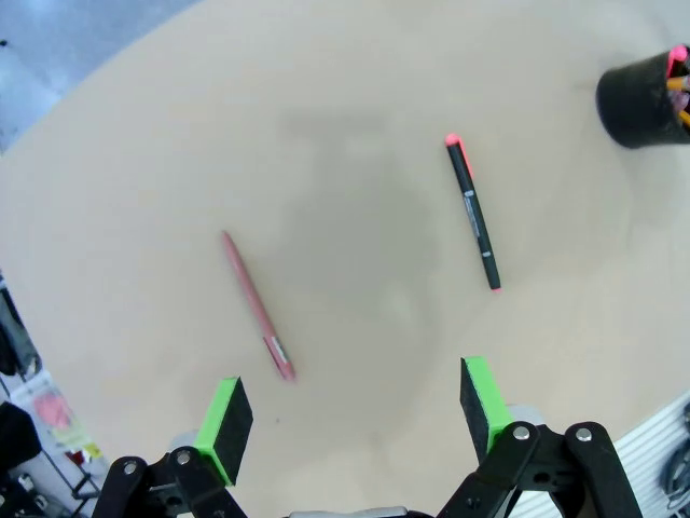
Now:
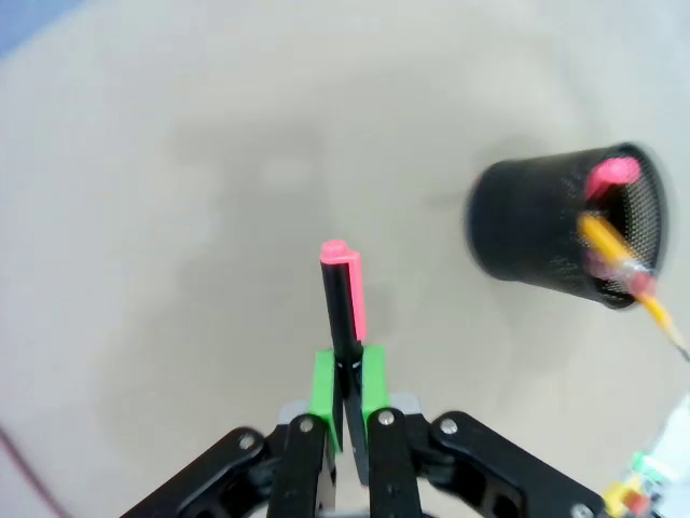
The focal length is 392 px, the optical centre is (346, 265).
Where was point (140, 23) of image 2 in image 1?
out of view
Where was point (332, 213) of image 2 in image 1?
[518, 85]
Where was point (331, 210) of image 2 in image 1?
[518, 84]
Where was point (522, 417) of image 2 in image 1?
[641, 265]
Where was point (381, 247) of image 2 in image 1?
[548, 111]
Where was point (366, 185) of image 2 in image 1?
[537, 71]
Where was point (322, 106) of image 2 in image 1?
[508, 20]
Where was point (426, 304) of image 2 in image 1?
[577, 155]
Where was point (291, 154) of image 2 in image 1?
[492, 47]
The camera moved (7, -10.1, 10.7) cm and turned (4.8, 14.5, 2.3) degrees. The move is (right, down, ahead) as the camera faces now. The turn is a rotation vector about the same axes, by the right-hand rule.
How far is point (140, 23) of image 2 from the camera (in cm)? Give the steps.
Match in image 1: out of view, so can't triangulate
Depth ≈ 17.3 cm
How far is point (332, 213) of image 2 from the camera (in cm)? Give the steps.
Match in image 1: (518, 85)
Lens distortion: too large to triangulate
Depth ≈ 21.8 cm
